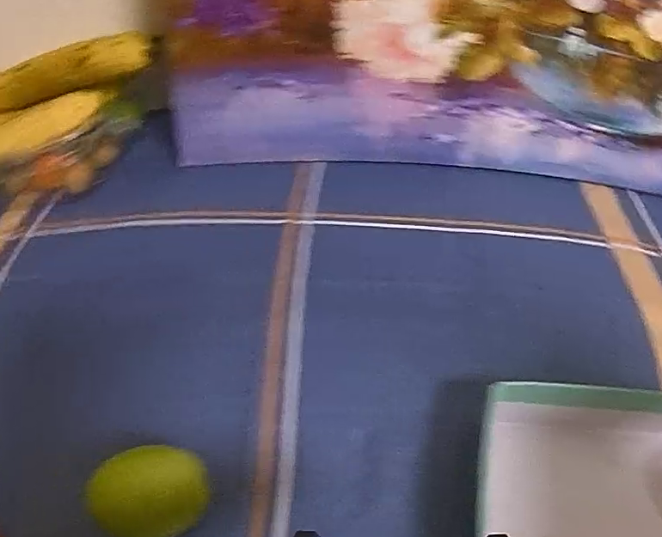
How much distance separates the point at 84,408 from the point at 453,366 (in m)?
0.182

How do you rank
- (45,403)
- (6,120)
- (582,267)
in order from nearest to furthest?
(45,403) < (582,267) < (6,120)

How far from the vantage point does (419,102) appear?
34.2 cm

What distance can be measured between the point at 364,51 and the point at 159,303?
0.200 meters

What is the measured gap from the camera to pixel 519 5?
298 millimetres

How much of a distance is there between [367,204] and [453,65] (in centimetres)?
11.0

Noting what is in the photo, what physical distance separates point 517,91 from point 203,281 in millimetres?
236

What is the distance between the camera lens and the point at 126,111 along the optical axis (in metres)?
0.375

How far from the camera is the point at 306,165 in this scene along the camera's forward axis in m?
0.367

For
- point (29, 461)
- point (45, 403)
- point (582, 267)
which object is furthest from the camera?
point (582, 267)

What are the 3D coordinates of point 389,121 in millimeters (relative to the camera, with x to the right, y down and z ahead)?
(37, -102, 351)

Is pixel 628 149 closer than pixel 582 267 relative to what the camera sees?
No

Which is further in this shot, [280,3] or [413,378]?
[280,3]

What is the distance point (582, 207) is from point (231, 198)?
23.5 cm

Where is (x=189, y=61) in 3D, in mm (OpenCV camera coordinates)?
(-96, -144, 331)

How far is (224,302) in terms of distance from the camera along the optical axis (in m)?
0.275

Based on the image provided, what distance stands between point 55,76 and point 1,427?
0.809 ft

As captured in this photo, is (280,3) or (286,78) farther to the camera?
(286,78)

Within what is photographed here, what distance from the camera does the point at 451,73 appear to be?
0.328 metres

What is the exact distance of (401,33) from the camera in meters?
0.317

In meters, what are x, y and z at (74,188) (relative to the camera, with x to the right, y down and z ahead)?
(-0.187, -0.068, 0.355)

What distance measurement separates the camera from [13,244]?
326 mm

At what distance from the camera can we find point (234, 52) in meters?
0.328
